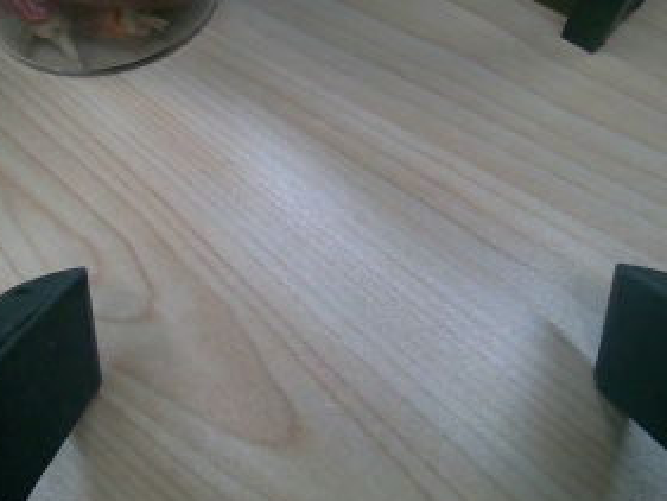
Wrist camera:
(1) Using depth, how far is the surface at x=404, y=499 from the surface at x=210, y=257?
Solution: 5.8 centimeters
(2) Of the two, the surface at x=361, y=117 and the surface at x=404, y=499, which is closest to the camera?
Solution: The surface at x=404, y=499
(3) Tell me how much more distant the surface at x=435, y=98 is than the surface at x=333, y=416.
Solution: 3.5 centimeters
